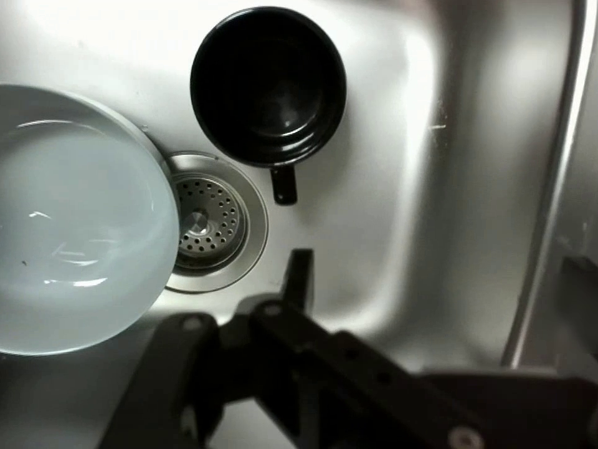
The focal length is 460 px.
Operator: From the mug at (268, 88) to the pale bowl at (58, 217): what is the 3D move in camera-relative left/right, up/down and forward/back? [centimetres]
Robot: Left by 17.4 cm, down by 8.0 cm, forward by 7.0 cm
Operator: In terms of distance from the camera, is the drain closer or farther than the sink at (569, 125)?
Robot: Farther
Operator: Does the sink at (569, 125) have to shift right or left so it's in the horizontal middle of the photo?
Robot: Left
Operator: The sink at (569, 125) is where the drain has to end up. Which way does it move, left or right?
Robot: Right
